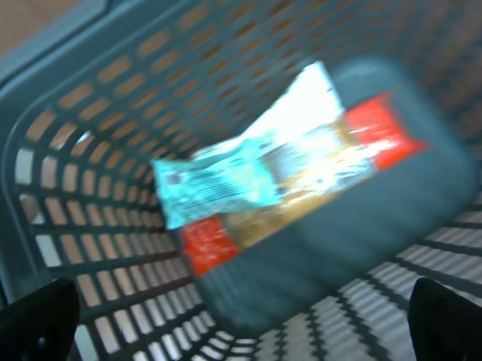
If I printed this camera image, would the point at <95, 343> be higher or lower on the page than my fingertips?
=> lower
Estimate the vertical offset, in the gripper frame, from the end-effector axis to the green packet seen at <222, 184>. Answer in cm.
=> down by 9.1 cm
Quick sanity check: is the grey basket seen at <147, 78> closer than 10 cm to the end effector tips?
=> no
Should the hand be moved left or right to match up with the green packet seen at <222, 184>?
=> left
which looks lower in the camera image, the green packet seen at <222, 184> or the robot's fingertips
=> the robot's fingertips
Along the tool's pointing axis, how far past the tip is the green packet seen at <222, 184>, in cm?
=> 25.5 cm
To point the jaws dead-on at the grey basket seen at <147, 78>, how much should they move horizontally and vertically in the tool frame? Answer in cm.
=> left by 7.6 cm, up by 3.0 cm
